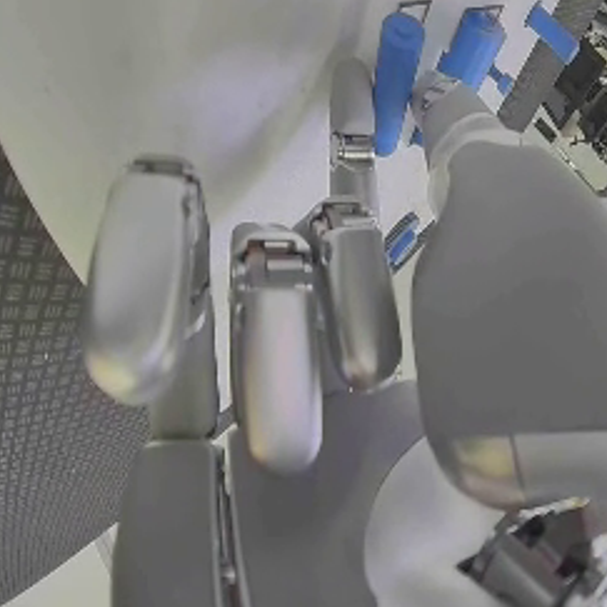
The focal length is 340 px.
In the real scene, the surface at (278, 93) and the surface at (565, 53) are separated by 7.8 inches, point to point.
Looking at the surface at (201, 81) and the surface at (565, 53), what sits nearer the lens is the surface at (201, 81).
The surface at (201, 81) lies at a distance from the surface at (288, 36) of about 1.1 inches.
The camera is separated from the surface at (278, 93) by 4.0 inches.
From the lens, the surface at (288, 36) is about 3.4 inches away.
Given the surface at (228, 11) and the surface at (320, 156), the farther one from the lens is the surface at (320, 156).
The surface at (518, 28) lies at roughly 6.7 inches from the camera.
